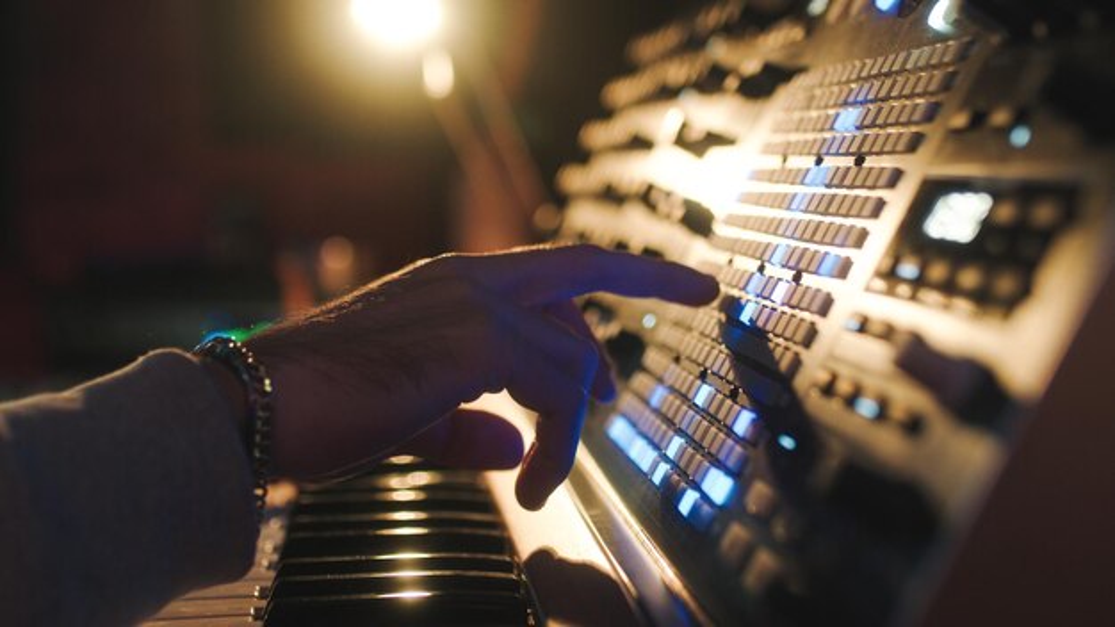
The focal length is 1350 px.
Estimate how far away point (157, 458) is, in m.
0.42
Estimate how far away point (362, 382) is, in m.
0.48
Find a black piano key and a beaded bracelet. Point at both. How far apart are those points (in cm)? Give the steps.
Black piano key: pixel (396, 583), depth ~ 51.0 cm
Beaded bracelet: pixel (255, 407), depth ~ 45.9 cm
Gap in the image plane ~ 8.1 cm
Depth gap = 51.0 - 45.9 = 5.1 cm
Straight-line distance = sqrt(gap in the image plane**2 + depth gap**2) = sqrt(8.1**2 + 5.1**2) = 9.6 cm
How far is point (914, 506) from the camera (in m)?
0.37
